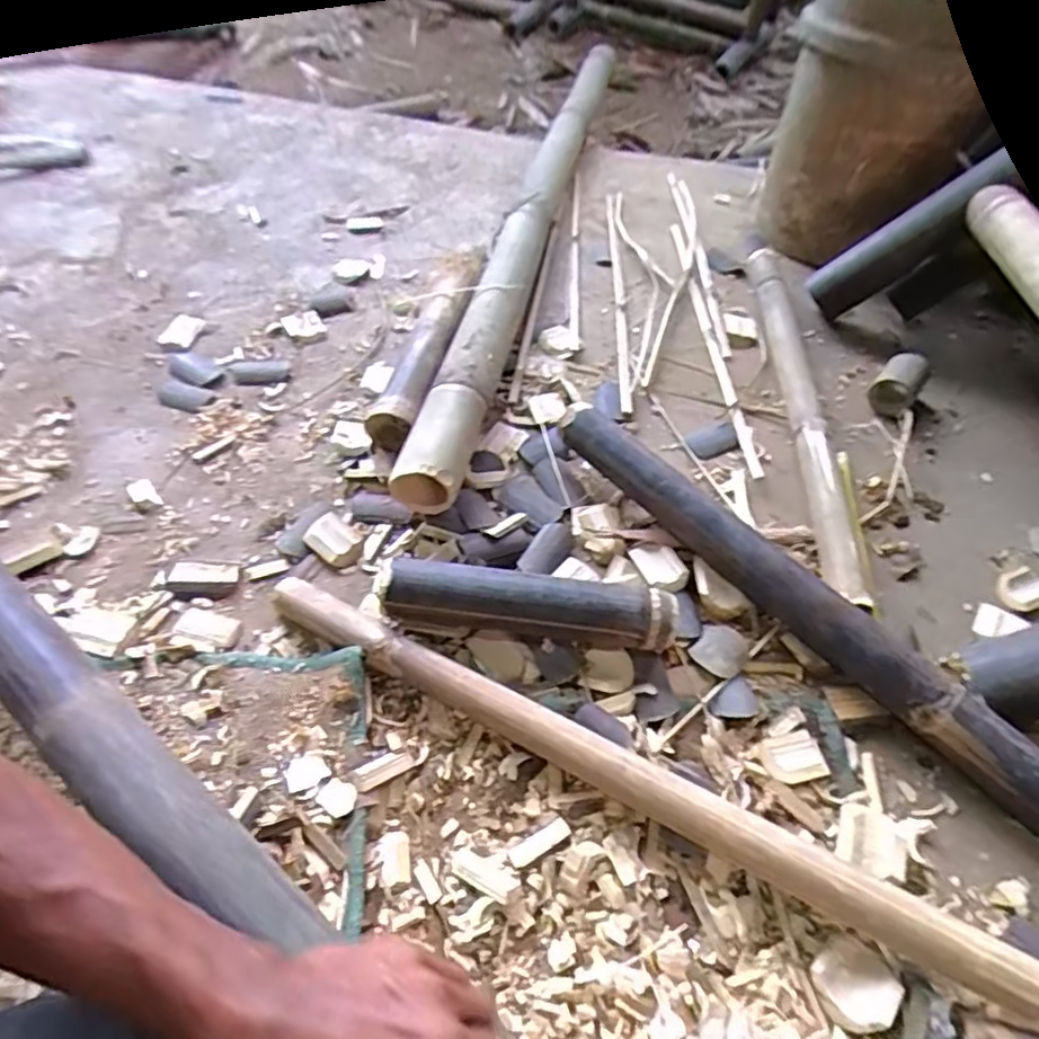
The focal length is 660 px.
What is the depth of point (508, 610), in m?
0.590
